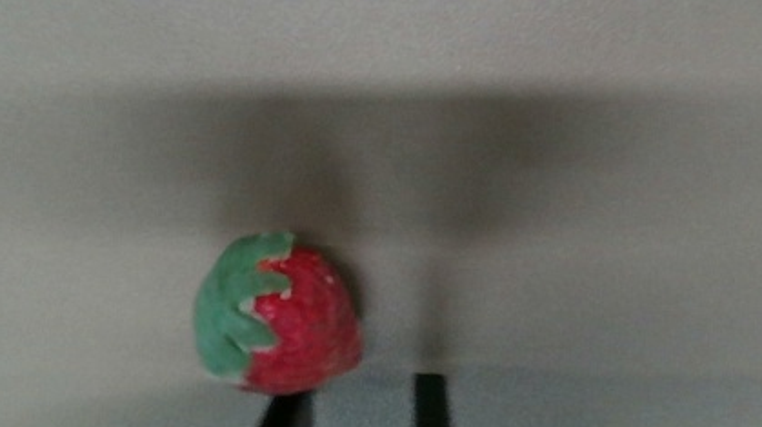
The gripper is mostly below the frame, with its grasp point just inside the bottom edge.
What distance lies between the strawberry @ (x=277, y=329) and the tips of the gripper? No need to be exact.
0.05 m
